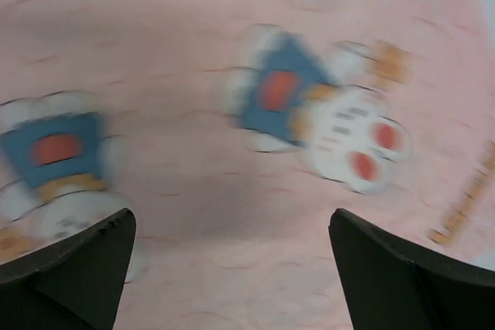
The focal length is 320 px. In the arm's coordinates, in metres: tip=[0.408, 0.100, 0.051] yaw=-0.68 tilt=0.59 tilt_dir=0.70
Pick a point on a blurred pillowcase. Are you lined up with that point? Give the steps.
Blurred pillowcase: at (216, 213)
Spot straight below the gripper: (221, 174)
Gap right in the image ≈ -0.004 m
Gap up in the image ≈ -0.027 m
Image right, in the arm's axes = (cos(yaw), sin(yaw)) = (cos(-0.68), sin(-0.68)) = (0.778, -0.629)
Image up, in the arm's axes = (-sin(yaw), cos(yaw)) = (0.629, 0.778)
Move = gap right × image right + gap up × image up = -0.004 × (0.778, -0.629) + (-0.027) × (0.629, 0.778) = (-0.020, -0.018) m
Target = tip + move = (0.408, 0.100) + (-0.020, -0.018) = (0.388, 0.082) m
Distance to move = √((-0.020)² + (-0.018)²) = 0.027 m
Lined up (within 0.02 m)? 0.027 ≥ 0.02, so no
